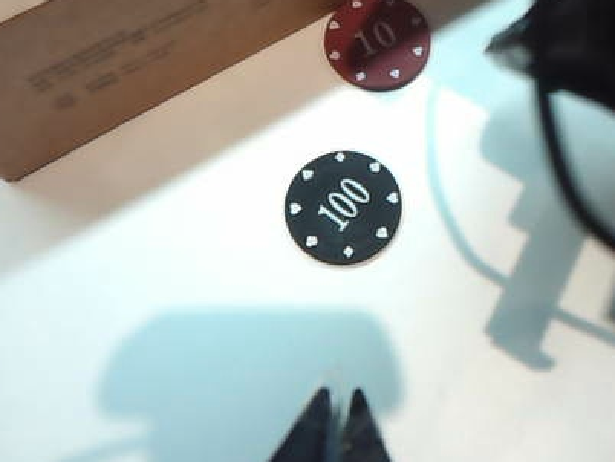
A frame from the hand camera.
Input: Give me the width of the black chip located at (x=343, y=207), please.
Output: 3.8 centimetres
